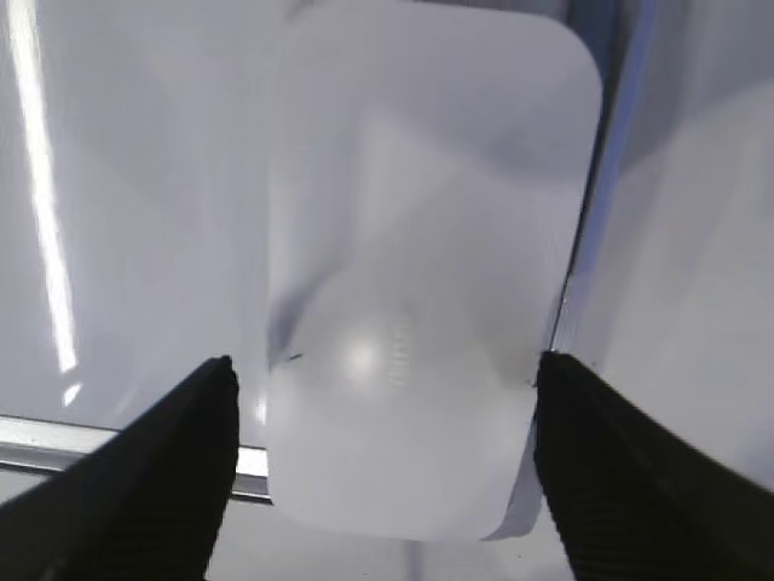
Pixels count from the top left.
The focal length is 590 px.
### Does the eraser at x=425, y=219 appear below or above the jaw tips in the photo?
above

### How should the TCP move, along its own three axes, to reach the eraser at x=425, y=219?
right 0.9 cm / up 3.3 cm / forward 1.2 cm

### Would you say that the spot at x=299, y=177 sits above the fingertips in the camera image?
yes

